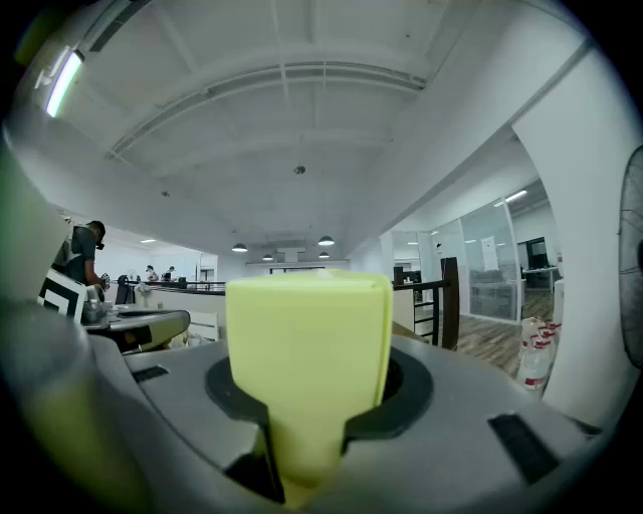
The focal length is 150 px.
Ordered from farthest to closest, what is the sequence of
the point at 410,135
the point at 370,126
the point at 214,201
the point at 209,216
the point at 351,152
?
the point at 209,216
the point at 214,201
the point at 351,152
the point at 370,126
the point at 410,135

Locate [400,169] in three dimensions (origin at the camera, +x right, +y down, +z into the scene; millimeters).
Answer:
(1283, -1417, 2159)

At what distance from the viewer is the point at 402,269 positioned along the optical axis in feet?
9.329

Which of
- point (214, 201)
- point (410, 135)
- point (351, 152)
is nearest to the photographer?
point (410, 135)

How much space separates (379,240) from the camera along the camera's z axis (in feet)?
13.948

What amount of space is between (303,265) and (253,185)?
455.5cm

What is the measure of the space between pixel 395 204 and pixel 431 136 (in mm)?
1286

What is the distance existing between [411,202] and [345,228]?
466.9 centimetres

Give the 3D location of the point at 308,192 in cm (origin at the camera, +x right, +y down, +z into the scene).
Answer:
(-38.9, -173.0, 401.7)

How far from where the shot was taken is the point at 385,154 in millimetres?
2547

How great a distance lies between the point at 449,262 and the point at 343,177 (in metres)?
2.959

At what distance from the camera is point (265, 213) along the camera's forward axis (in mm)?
5043

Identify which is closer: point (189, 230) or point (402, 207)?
point (402, 207)

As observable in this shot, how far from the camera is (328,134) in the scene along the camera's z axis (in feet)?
7.319

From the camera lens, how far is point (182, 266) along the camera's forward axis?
16.314 feet

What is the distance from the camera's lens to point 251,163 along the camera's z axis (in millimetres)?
2734

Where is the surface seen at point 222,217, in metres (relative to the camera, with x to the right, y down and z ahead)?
(-3.639, -1.347, 4.827)

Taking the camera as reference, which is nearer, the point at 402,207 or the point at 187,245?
the point at 402,207

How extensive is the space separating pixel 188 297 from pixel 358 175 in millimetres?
3914

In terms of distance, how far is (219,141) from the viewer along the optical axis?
79.29 inches

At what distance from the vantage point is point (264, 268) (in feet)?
23.355

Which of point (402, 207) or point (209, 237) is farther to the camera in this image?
point (209, 237)

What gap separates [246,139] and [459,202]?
15.070ft
